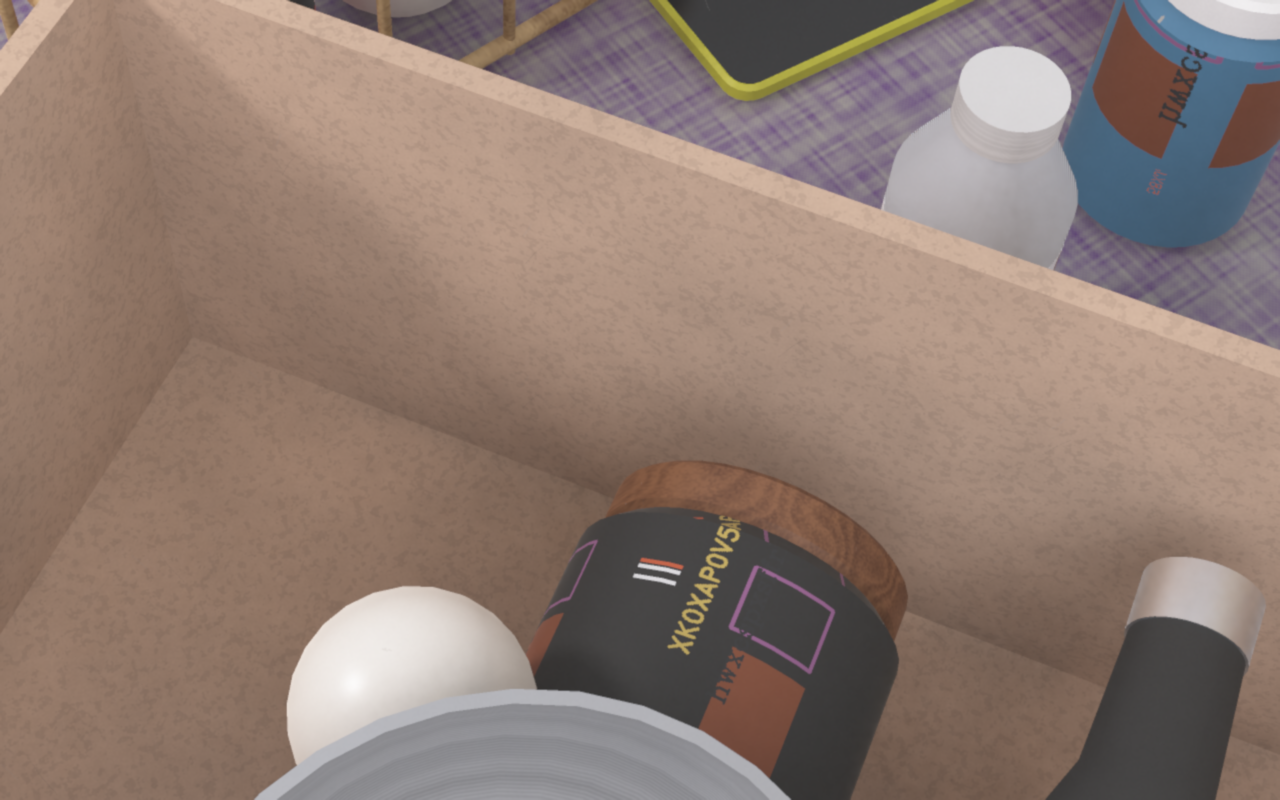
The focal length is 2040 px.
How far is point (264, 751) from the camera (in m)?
0.574
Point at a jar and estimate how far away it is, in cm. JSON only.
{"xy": [733, 619], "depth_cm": 48.3}
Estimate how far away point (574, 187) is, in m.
0.504
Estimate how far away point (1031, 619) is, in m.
0.584
